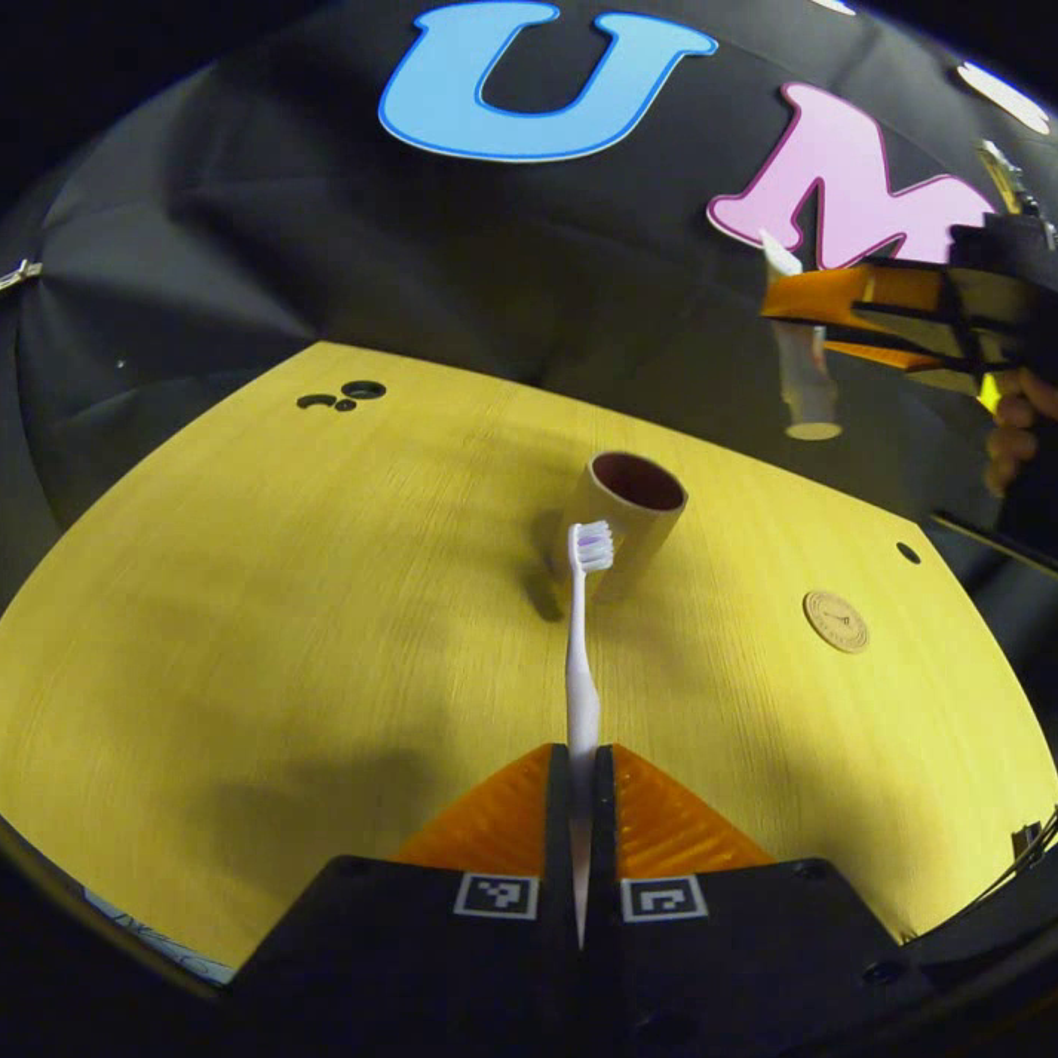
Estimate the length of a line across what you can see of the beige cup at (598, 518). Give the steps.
Physical size ≈ 7.1 cm
Edge pixels: (567, 501), (656, 549)
Apparent size = √((656 − 567)² + (549 − 501)²) = 101 px
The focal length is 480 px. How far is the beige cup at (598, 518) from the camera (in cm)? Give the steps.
Depth = focal length × physical size / apparent size = 480 × 7.1 / 101 = 33.7 cm
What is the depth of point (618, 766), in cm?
12.2
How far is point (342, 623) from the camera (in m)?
0.26
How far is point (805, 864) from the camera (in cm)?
6.3
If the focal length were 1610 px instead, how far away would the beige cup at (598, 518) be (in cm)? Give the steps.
Depth = focal length × physical size / apparent size = 1610 × 7.1 / 101 = 113.2 cm
